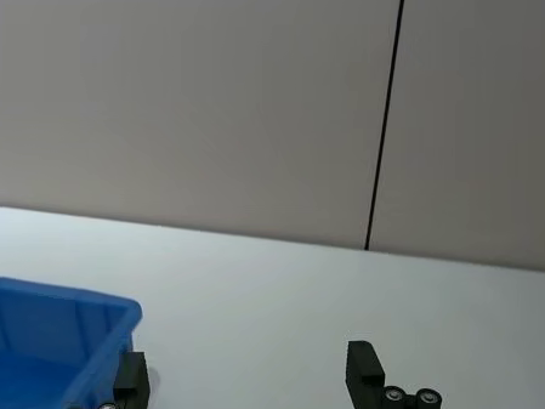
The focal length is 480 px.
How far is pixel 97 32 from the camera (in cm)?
52.3

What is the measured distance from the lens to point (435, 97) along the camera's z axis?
49.1 centimetres

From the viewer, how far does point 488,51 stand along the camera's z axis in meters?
0.467

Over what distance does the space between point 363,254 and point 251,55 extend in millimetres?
250

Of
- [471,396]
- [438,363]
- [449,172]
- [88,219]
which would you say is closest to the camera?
[471,396]

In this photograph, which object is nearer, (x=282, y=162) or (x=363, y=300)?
(x=363, y=300)

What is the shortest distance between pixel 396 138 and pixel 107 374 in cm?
36.7

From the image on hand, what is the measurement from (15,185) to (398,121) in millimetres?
489

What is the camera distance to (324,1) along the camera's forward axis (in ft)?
1.565

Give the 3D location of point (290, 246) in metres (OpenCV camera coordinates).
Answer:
(0.020, 0.050, 0.559)

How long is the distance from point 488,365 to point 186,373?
0.813ft

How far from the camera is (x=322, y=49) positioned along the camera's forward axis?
493mm

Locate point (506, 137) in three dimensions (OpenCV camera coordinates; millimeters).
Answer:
(228, -65, 492)

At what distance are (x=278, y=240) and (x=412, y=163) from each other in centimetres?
17.6

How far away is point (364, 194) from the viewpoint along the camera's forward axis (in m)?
0.543

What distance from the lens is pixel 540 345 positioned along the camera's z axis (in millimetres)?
424

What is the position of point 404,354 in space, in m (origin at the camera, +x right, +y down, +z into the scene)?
(0.111, 0.128, 0.405)

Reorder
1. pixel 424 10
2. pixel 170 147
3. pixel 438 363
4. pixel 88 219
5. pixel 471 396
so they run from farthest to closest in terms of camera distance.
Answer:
pixel 88 219
pixel 170 147
pixel 424 10
pixel 438 363
pixel 471 396

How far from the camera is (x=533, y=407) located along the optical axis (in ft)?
1.179

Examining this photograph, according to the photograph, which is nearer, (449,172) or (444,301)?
(444,301)

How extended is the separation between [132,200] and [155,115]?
0.117m

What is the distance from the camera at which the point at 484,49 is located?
467 millimetres

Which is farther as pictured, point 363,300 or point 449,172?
point 449,172
